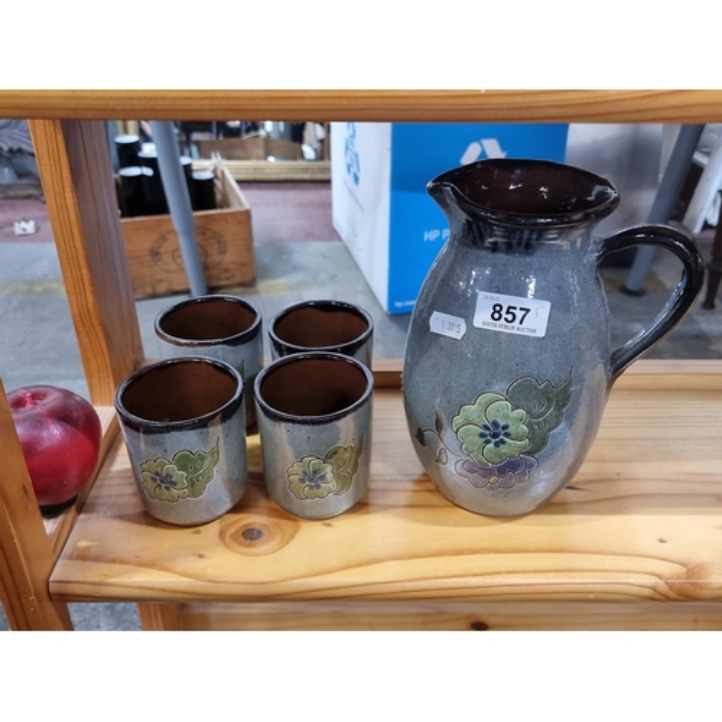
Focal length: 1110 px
The blue and white box at column 403, row 198 has a depth from the camera of 165.7 centimetres.
The width across the ceramic cup at column 185, row 438 works out to 8.0 centimetres.
Based on the photo, the length of the red apple is estimated at 8.2 centimetres.
Measured along its longest side, the jug spout is about 12.6 centimetres.
